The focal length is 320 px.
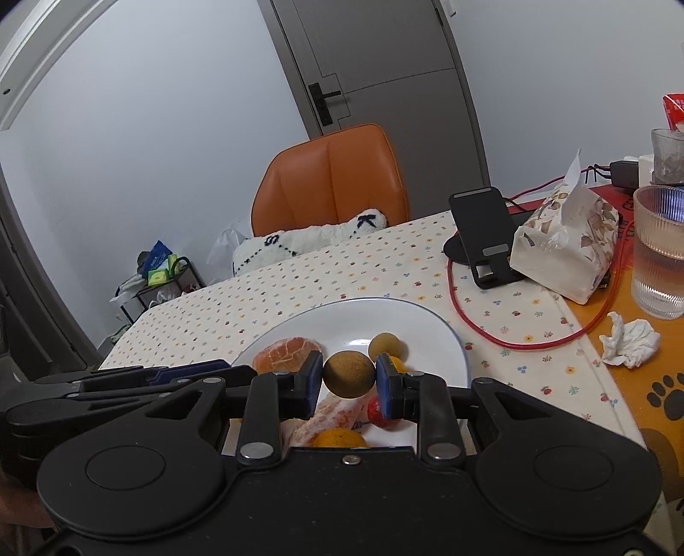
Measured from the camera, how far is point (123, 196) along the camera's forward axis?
5.422 feet

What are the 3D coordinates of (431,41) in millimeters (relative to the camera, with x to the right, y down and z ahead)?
(407, -1238, 1253)

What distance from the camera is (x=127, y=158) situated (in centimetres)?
152.7

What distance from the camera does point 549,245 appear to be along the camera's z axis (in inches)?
9.48

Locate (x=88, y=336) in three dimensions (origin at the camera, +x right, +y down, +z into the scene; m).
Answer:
(-2.327, 0.472, 2.077)

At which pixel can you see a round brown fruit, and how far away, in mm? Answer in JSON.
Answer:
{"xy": [349, 373], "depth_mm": 130}

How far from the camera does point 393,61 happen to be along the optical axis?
1326 mm

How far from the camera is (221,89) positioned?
54.50 inches

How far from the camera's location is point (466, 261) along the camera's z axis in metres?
0.353

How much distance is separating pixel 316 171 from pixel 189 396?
0.814 m

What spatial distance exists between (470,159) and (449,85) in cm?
42.9

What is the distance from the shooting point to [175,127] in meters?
1.469

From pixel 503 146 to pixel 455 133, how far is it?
0.333 m

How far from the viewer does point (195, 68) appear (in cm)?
130.3

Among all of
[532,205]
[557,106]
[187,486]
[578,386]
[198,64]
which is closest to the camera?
[187,486]

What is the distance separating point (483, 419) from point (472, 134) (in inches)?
70.07

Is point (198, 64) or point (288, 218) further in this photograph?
point (198, 64)

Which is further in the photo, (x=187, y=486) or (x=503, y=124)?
(x=503, y=124)
